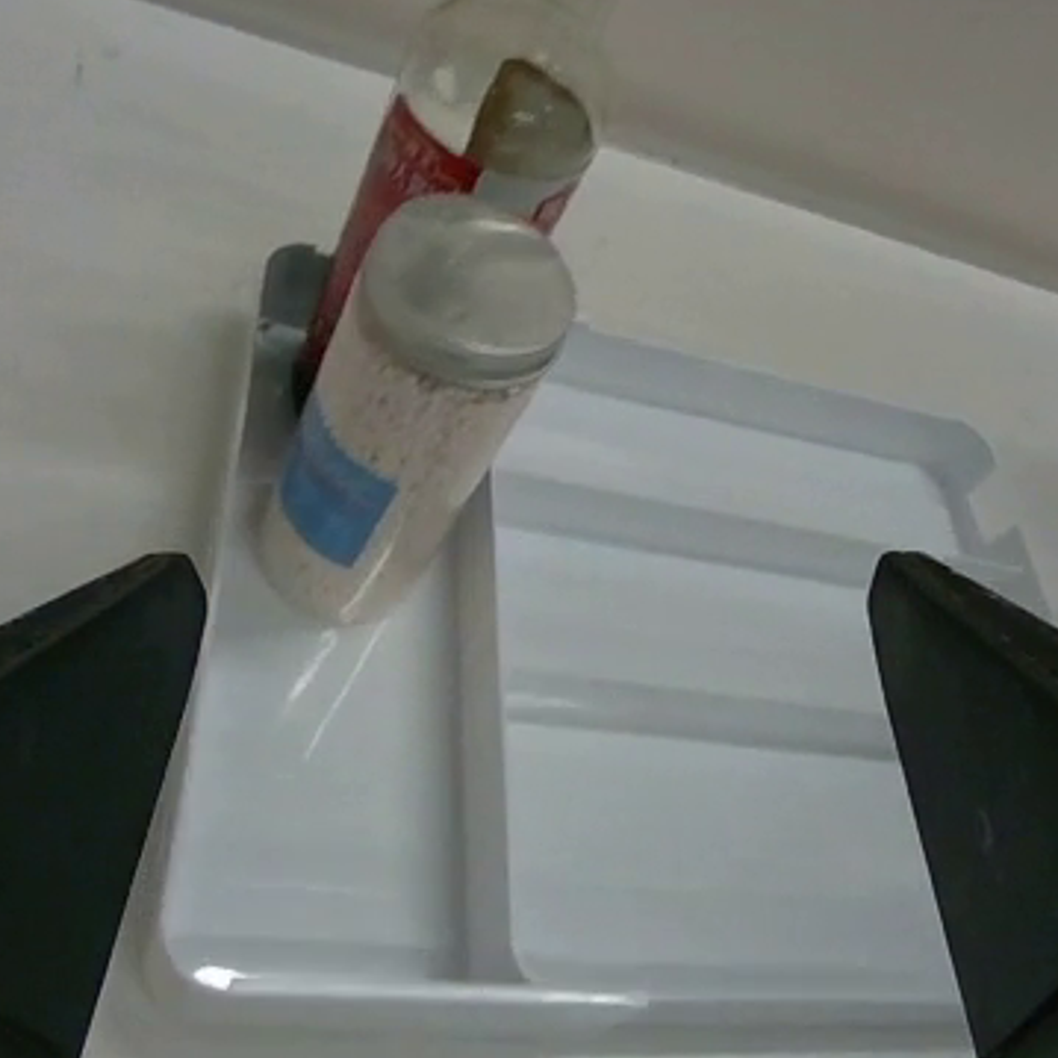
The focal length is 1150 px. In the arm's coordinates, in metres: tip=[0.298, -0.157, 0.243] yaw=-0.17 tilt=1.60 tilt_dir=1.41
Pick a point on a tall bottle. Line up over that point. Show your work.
Tall bottle: pixel (493, 113)
Going straight down, the gripper lands at: (217, 986)
Gap right in the picture ≈ 0.010 m
Gap up in the picture ≈ 0.197 m
Picture right, in the arm's axes = (cos(yaw), sin(yaw)) = (cos(-0.17), sin(-0.17)) = (0.986, -0.169)
Picture up, in the arm's axes = (-sin(yaw), cos(yaw)) = (0.169, 0.986)
Move = gap right * picture right + gap up * picture up = 0.010 * (0.986, -0.169) + 0.197 * (0.169, 0.986) = (0.043, 0.193) m
Target = tip + move = (0.298, -0.157) + (0.043, 0.193) = (0.341, 0.036) m
Length of the move = sqrt(0.043^2 + 0.193^2) = 0.198 m
Lined up before the move (within 0.02 m)? 0.198 >= 0.02, so no
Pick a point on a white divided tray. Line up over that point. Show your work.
White divided tray: pixel (579, 797)
Going straight down, the gripper lands at: (217, 986)
Gap right in the picture ≈ 0.114 m
Gap up in the picture ≈ 0.085 m
Picture right, in the arm's axes = (cos(yaw), sin(yaw)) = (cos(-0.17), sin(-0.17)) = (0.986, -0.169)
Picture up, in the arm's axes = (-sin(yaw), cos(yaw)) = (0.169, 0.986)
Move = gap right * picture right + gap up * picture up = 0.114 * (0.986, -0.169) + 0.085 * (0.169, 0.986) = (0.127, 0.065) m
Target = tip + move = (0.298, -0.157) + (0.127, 0.065) = (0.425, -0.092) m
Length of the move = sqrt(0.127^2 + 0.065^2) = 0.143 m
Lined up before the move (within 0.02 m)? 0.143 >= 0.02, so no
